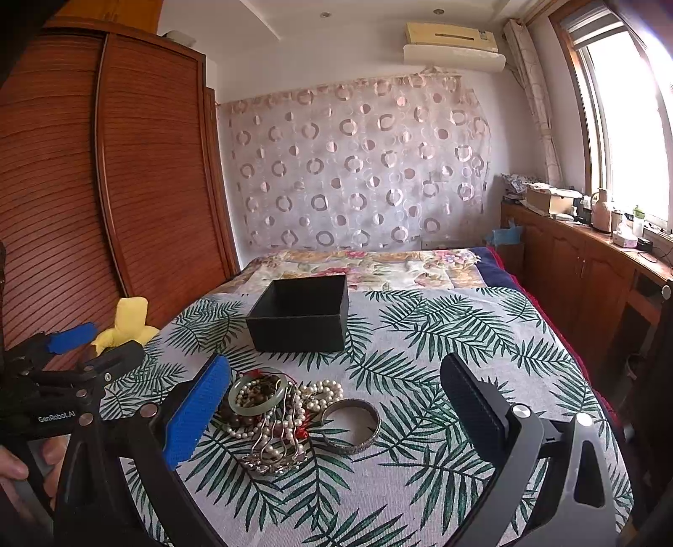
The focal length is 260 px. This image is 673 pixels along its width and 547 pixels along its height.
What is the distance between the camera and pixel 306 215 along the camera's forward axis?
222.2 cm

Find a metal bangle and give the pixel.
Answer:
(351, 425)

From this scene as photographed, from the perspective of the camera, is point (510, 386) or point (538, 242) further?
point (538, 242)

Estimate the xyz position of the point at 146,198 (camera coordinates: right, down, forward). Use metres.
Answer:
(-0.794, -0.358, 0.829)

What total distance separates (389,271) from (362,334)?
0.976m

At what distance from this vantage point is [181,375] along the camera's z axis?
1.013 ft

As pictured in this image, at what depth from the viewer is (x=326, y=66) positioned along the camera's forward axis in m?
1.648

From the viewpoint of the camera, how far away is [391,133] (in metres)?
1.806

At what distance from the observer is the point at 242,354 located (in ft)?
1.144

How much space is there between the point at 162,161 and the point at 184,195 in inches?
8.72

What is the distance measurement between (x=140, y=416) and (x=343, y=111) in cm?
227.0

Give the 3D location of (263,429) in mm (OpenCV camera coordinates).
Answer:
(-71, 144, 220)

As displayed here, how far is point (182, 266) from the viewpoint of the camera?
1088mm

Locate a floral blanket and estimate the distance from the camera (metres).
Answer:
[370,264], 1.404 metres

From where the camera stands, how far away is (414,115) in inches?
67.02

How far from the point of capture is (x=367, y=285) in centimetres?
118.0

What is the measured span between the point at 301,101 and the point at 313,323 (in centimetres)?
219.7

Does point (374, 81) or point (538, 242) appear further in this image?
point (374, 81)

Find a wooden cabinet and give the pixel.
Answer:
(589, 269)

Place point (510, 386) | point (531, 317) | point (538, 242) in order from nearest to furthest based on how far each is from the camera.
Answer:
point (510, 386)
point (531, 317)
point (538, 242)
